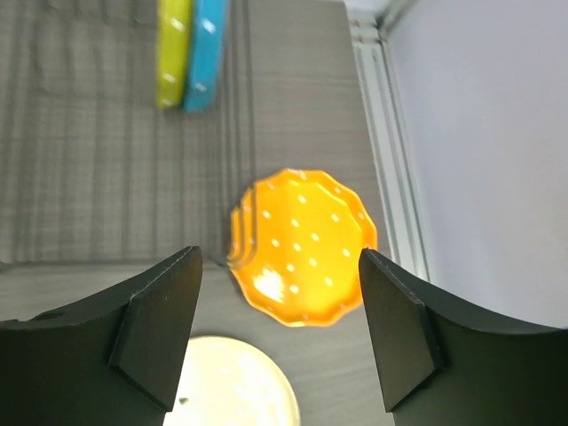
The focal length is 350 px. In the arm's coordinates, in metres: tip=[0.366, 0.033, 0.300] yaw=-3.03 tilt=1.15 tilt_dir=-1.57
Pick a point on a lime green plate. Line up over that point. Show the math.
Lime green plate: at (176, 24)
Going straight down, the gripper lands at: (223, 287)
Error right in the image ≈ -0.065 m
Error up in the image ≈ 0.203 m
Image right, in the arm's axes = (cos(yaw), sin(yaw)) = (cos(-3.03), sin(-3.03)) = (-0.994, -0.111)
Image up, in the arm's axes = (-sin(yaw), cos(yaw)) = (0.111, -0.994)
Move = error right * image right + error up * image up = -0.065 * (-0.994, -0.111) + 0.203 * (0.111, -0.994) = (0.087, -0.195) m
Goal = tip + move = (0.366, 0.033) + (0.087, -0.195) = (0.453, -0.162) m
Length of the move = sqrt(0.087^2 + (-0.195)^2) = 0.214 m
Lined up before moving (within 0.02 m)? 0.214 >= 0.02, so no
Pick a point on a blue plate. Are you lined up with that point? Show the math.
Blue plate: at (198, 95)
Going straight down, the gripper lands at: (223, 287)
Error right in the image ≈ -0.043 m
Error up in the image ≈ 0.179 m
Image right, in the arm's axes = (cos(yaw), sin(yaw)) = (cos(-3.03), sin(-3.03)) = (-0.994, -0.111)
Image up, in the arm's axes = (-sin(yaw), cos(yaw)) = (0.111, -0.994)
Move = error right * image right + error up * image up = -0.043 * (-0.994, -0.111) + 0.179 * (0.111, -0.994) = (0.063, -0.173) m
Goal = tip + move = (0.366, 0.033) + (0.063, -0.173) = (0.429, -0.140) m
Length of the move = sqrt(0.063^2 + (-0.173)^2) = 0.184 m
Lined up (within 0.02 m)? 0.184 >= 0.02, so no
